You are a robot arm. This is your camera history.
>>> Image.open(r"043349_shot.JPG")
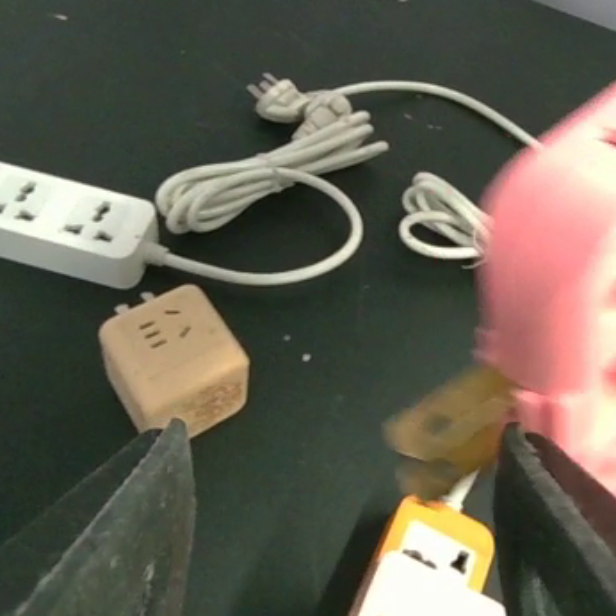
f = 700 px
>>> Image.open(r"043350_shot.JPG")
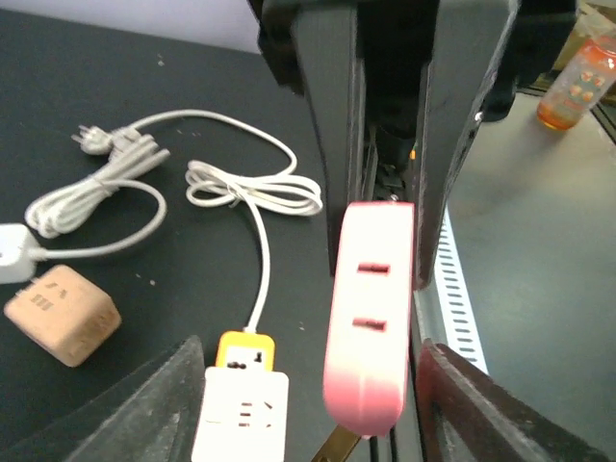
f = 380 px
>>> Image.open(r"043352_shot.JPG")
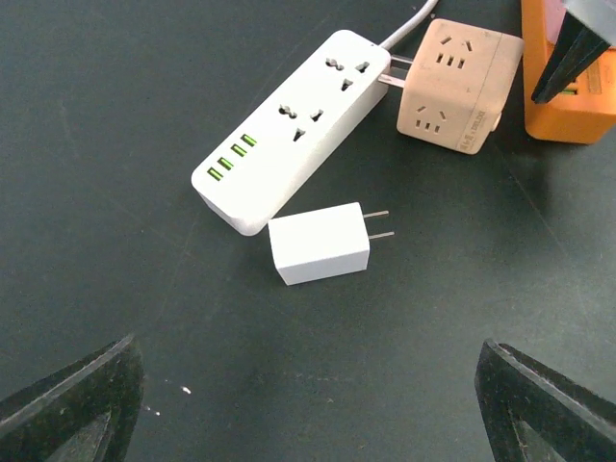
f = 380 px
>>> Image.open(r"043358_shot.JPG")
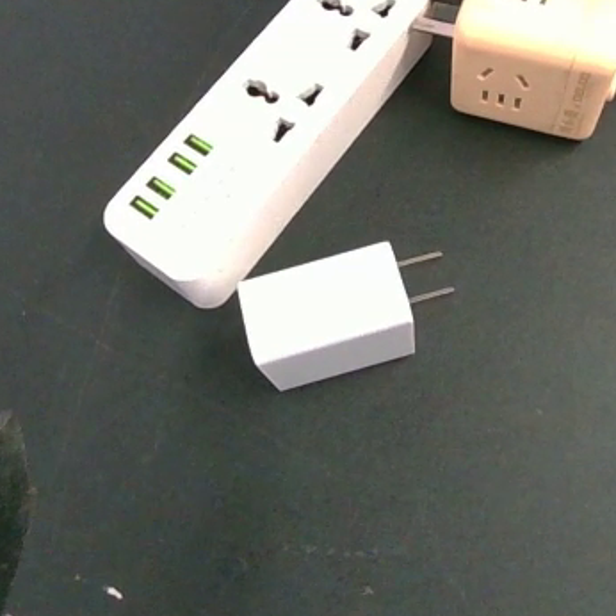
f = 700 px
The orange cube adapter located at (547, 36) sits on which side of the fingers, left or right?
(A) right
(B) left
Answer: (A)
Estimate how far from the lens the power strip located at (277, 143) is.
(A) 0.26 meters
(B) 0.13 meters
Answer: (A)
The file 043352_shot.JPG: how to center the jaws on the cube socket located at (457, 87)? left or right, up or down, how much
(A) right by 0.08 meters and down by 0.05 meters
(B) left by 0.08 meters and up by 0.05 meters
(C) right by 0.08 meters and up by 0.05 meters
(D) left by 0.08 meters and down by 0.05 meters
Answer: (C)
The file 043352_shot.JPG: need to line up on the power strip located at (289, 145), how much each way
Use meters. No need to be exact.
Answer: Left by 0.02 meters and up by 0.02 meters
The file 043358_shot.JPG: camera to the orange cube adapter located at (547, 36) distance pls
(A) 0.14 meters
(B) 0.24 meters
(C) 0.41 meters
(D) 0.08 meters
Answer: (B)
